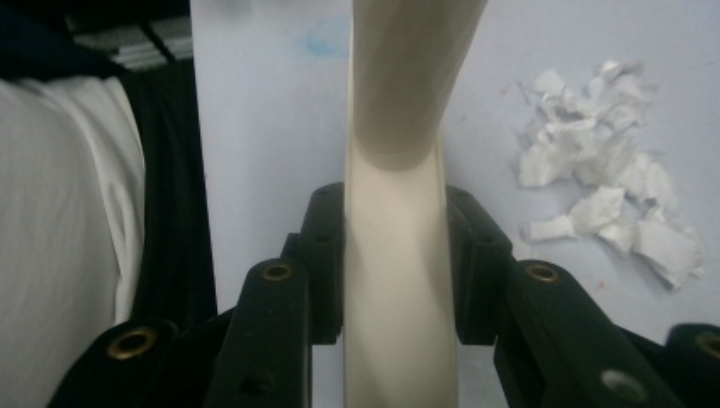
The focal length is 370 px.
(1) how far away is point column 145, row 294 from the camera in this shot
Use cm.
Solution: 22.5 cm.
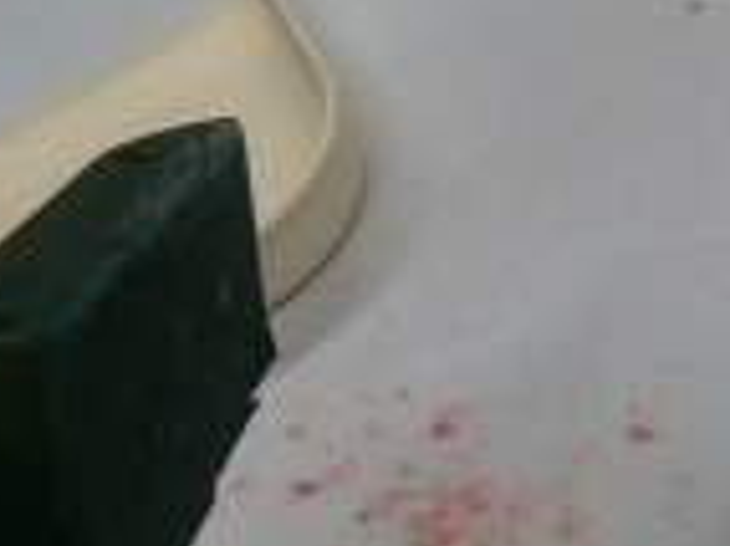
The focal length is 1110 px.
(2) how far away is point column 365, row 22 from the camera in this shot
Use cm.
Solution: 25.6 cm.
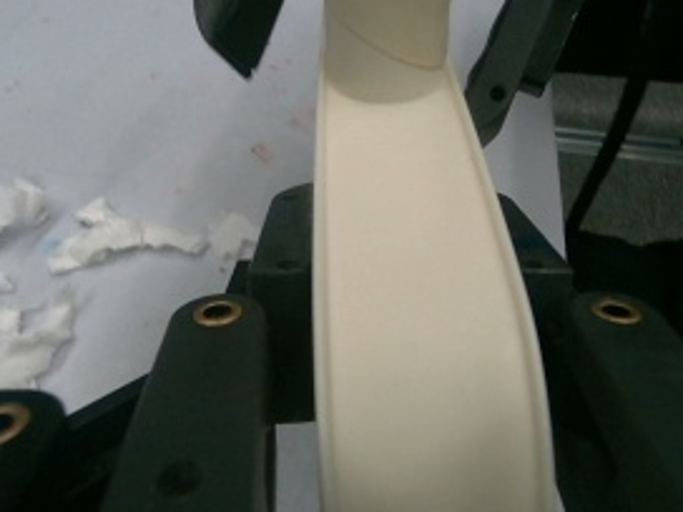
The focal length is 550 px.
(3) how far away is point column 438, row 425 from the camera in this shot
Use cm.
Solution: 6.3 cm.
